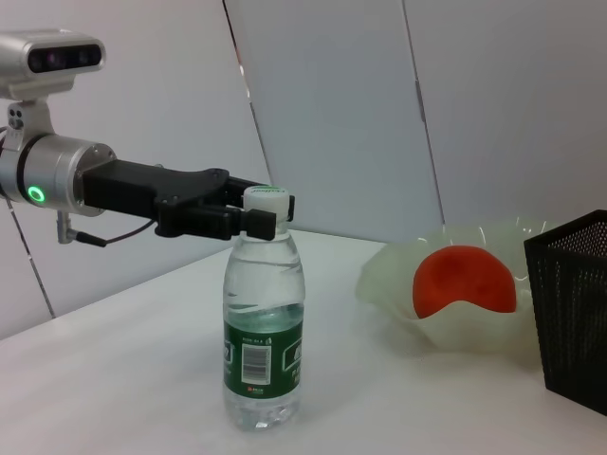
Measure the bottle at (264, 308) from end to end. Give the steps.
True size ≈ 18.3 cm
Opposite edges: (264, 186), (264, 428)
Size in the image = 428 - 186 = 242 px
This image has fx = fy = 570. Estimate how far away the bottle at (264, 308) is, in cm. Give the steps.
Distance = focal length * true size / size in the image = 570 * 18.3 / 242 = 43.1 cm
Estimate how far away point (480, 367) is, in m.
0.446
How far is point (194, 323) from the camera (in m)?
0.680
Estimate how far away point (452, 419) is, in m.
0.391
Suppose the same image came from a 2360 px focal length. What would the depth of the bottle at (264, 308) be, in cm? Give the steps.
Distance = focal length * true size / size in the image = 2360 * 18.3 / 242 = 178.5 cm
